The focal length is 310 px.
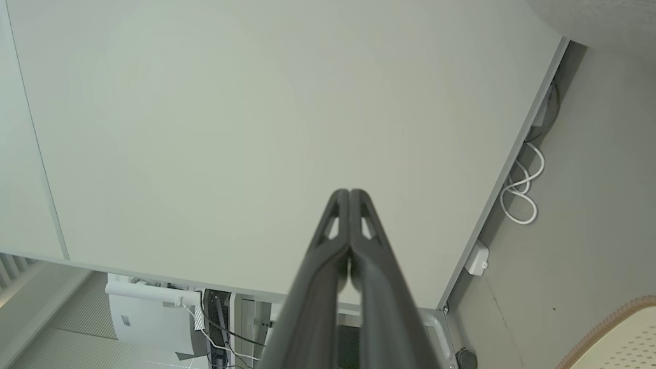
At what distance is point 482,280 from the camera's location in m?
0.917

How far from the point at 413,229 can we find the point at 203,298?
81.0 centimetres

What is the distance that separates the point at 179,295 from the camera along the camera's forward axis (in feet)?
4.171

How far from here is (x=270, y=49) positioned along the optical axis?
661mm

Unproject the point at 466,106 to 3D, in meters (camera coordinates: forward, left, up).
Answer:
(0.693, -0.317, 0.180)

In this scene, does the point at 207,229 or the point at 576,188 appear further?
the point at 207,229

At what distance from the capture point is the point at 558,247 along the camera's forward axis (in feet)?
2.081

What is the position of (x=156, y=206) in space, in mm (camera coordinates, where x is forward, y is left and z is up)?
(876, 464, -61)

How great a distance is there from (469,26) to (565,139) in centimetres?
34.0

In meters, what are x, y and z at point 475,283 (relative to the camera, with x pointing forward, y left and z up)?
(0.952, -0.465, -0.316)

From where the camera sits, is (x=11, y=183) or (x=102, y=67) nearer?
(x=102, y=67)

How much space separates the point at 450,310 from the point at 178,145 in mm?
1017

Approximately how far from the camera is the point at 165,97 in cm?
72.6

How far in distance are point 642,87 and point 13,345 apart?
4.282 m

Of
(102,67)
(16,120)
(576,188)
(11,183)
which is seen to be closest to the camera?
(576,188)

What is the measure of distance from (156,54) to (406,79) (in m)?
0.538

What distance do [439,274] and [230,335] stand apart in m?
0.859

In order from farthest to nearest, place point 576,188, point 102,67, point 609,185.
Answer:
point 102,67, point 576,188, point 609,185

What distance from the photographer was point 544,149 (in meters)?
0.729

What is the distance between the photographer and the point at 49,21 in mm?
659

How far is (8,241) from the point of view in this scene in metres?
0.983

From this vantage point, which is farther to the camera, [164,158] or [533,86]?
[164,158]

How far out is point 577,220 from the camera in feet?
1.954
